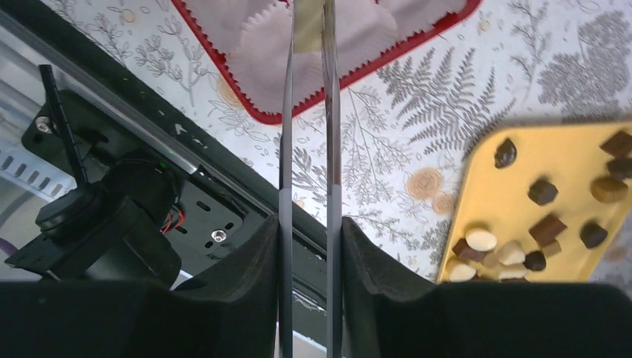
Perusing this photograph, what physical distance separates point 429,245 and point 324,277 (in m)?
0.138

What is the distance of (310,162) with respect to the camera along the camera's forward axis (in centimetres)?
32.3

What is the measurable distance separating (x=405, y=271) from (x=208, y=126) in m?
0.255

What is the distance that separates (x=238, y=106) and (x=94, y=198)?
0.135 m

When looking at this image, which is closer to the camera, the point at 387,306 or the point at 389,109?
the point at 387,306

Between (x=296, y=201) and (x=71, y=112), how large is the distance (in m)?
0.218

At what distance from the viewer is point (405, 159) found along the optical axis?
1.090ft

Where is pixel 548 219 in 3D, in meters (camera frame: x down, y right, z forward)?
(0.045, 0.281, 0.386)

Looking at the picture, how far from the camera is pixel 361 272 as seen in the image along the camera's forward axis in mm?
83

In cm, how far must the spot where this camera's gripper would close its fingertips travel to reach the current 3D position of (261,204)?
20.7

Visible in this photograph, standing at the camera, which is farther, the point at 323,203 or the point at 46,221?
the point at 323,203

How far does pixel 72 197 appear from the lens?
20.5 centimetres

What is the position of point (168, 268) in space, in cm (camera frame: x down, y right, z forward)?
(6.0, -10.5, 22.5)

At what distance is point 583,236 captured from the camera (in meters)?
0.405

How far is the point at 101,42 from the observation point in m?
0.251

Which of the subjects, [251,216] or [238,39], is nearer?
[238,39]

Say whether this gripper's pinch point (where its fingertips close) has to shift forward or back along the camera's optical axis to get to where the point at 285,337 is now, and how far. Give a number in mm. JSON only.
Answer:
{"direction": "back", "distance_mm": 38}

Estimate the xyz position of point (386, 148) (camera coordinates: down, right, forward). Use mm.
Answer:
(-34, 69, 324)

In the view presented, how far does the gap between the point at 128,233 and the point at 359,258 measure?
17.3 cm

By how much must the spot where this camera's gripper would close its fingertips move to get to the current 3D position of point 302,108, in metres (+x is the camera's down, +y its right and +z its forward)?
(-0.078, -0.010, 0.108)

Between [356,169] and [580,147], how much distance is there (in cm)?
24.6

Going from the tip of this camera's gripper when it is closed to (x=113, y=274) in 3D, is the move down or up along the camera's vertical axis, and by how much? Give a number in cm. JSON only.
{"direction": "down", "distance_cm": 3.7}

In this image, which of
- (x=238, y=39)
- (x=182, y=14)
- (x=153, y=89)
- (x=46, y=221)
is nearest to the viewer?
(x=46, y=221)

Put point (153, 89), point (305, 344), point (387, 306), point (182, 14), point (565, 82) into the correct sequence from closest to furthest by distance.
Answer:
1. point (387, 306)
2. point (182, 14)
3. point (153, 89)
4. point (565, 82)
5. point (305, 344)

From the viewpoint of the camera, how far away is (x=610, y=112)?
0.328 metres

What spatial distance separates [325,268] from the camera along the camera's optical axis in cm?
40.1

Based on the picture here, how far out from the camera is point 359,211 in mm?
361
